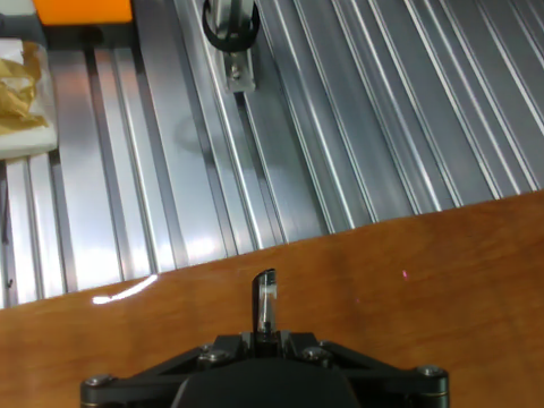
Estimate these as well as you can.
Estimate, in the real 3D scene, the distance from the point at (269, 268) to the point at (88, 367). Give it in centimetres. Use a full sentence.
The actual distance between the point at (269, 268) and the point at (88, 367) is close to 14.2 centimetres.
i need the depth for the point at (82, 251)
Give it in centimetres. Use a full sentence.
From the lens, the point at (82, 251) is about 38.1 centimetres away.
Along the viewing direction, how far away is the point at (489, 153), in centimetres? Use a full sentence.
The point at (489, 153) is at a depth of 46.7 centimetres.
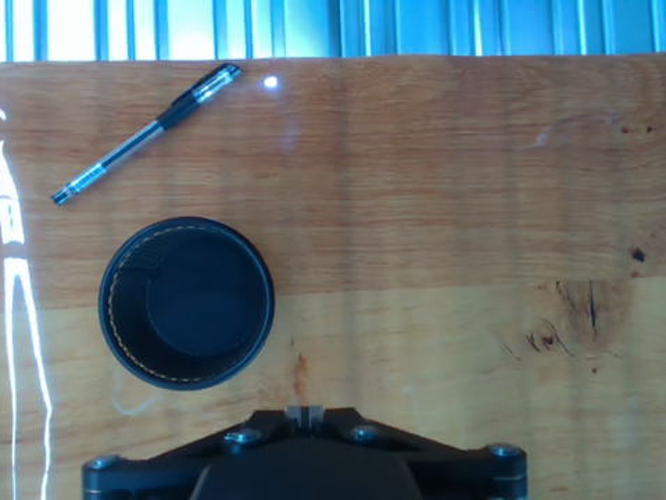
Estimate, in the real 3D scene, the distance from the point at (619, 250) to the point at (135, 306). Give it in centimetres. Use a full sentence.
The actual distance between the point at (619, 250) and the point at (135, 306) is close to 33.3 centimetres.
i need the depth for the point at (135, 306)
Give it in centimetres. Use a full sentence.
From the lens, the point at (135, 306) is about 38.2 centimetres away.
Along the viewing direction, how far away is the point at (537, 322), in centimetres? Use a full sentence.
The point at (537, 322) is at a depth of 44.1 centimetres.
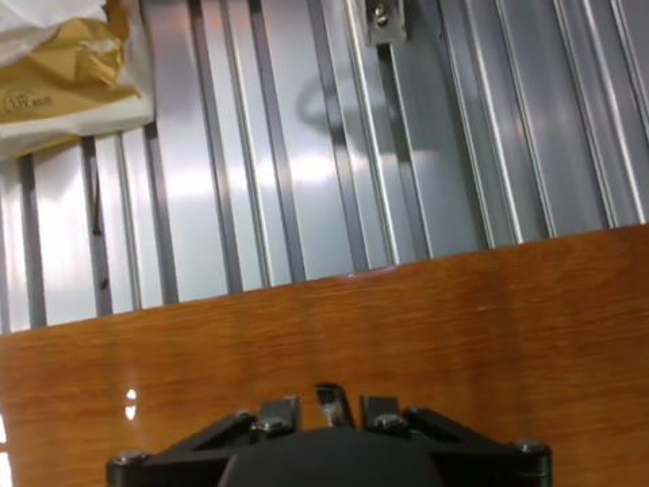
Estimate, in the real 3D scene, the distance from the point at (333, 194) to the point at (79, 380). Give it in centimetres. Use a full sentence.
The actual distance between the point at (333, 194) and the point at (79, 380) is close to 19.1 centimetres.
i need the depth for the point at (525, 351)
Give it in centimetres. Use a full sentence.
From the lens, the point at (525, 351) is about 37.1 centimetres away.
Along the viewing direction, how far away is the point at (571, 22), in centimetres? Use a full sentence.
The point at (571, 22) is at a depth of 41.1 centimetres.
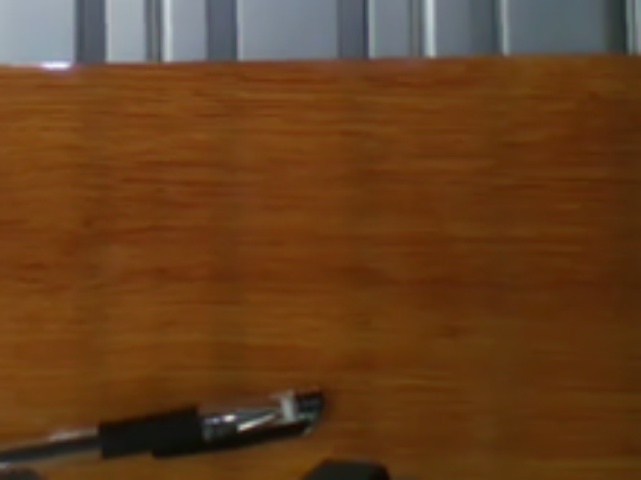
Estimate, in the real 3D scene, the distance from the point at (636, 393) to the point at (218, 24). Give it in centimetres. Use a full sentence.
The actual distance between the point at (636, 393) and the point at (218, 24) is close to 16.4 centimetres.
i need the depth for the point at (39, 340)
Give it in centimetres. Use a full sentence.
From the lens, the point at (39, 340) is about 39.0 centimetres away.
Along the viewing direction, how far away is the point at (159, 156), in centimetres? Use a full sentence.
The point at (159, 156) is at a depth of 39.1 centimetres.
